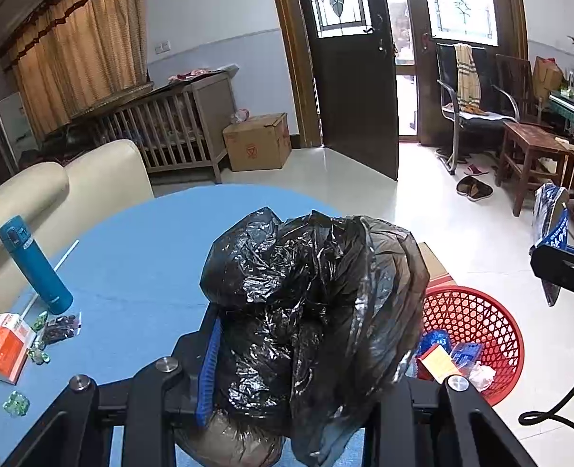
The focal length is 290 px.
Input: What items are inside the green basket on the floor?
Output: The basket is red, not green; it holds assorted packets and wrappers.
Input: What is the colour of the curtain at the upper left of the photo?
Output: Brown
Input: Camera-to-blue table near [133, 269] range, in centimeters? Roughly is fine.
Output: Looks like 55 cm.
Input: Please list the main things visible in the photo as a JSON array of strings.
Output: ["black plastic bag", "gripper", "blue table", "blue cylindrical container", "red basket", "cardboard box", "chair", "wooden stool", "sandals", "curtain", "door"]
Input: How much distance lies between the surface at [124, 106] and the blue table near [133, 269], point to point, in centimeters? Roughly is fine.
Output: Just about 202 cm.
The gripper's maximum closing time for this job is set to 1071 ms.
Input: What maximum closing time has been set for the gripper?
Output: 1071 ms
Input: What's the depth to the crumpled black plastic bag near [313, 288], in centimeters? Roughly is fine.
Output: Roughly 9 cm.
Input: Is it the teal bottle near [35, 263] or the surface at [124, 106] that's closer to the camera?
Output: The teal bottle near [35, 263] is the nearer one.
